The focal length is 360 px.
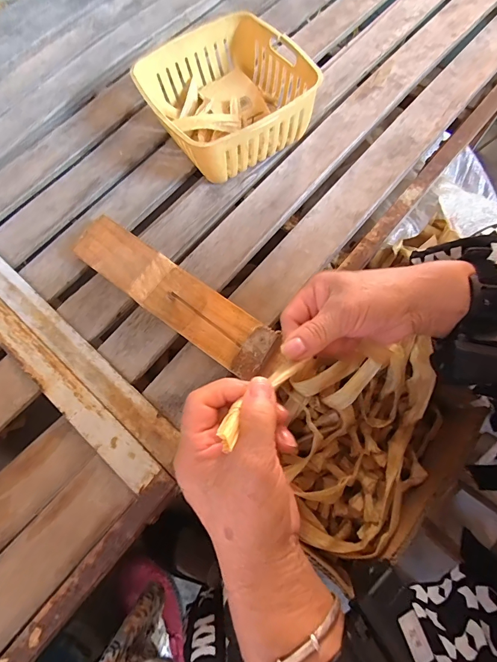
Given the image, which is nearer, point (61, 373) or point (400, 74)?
point (61, 373)

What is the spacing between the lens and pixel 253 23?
1.404 feet

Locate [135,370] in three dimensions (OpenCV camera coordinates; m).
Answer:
(-0.122, 0.041, 0.398)

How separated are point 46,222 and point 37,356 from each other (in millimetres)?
176

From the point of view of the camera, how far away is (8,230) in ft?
1.49

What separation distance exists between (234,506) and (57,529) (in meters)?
0.24

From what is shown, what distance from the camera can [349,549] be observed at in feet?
1.45

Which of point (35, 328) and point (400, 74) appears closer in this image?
point (35, 328)

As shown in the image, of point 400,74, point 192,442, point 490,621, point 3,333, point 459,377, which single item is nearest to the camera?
point 192,442

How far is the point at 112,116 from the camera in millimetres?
503

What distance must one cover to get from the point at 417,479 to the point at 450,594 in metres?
0.12

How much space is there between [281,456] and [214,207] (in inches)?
12.88

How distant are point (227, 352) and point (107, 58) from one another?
0.49 m

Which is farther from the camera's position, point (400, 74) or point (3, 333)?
point (400, 74)

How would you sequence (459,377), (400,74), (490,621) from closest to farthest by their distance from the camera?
(459,377), (490,621), (400,74)

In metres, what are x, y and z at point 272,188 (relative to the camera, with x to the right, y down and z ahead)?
(0.030, -0.181, 0.442)

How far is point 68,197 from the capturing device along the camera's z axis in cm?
46.3

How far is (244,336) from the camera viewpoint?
0.37 m

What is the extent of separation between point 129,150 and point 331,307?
379 mm

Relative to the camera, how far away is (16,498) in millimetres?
372

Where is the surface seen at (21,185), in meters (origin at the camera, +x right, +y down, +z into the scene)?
(-0.306, -0.198, 0.481)

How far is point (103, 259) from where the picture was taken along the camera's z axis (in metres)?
0.41

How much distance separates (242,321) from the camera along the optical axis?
1.243ft
